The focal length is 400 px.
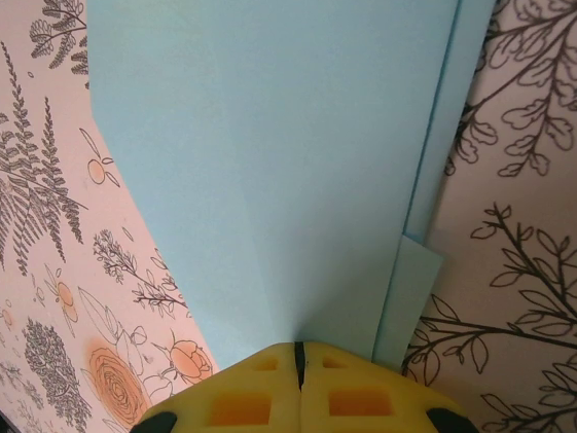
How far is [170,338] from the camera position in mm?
127

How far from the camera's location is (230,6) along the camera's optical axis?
7.7 centimetres

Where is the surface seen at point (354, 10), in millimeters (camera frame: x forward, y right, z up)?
(63, 11, 33)

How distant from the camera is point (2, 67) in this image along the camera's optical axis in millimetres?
139

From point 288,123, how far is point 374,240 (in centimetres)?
2.7

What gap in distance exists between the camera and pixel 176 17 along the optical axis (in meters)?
0.086

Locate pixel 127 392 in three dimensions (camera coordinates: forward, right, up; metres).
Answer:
(0.156, -0.062, -0.068)

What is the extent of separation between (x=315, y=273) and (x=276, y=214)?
1.5 cm

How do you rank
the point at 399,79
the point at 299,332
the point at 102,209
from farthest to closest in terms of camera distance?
the point at 102,209
the point at 299,332
the point at 399,79

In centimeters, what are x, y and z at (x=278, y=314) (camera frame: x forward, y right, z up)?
(9.2, -0.2, -2.2)

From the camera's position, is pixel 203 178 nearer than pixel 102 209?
Yes

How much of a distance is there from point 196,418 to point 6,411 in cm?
29.2

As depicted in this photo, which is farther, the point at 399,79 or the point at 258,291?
the point at 258,291

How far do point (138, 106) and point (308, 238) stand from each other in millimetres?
58

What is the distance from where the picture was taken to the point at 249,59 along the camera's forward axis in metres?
0.078

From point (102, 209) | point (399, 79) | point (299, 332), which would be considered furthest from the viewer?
point (102, 209)

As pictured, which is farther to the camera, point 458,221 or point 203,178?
point 203,178

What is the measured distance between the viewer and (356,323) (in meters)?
0.081

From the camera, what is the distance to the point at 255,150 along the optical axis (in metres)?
0.083

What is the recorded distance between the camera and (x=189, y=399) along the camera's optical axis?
0.221ft

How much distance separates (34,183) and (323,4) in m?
0.134

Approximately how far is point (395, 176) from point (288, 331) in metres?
0.045

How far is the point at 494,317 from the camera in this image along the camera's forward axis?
0.218 ft
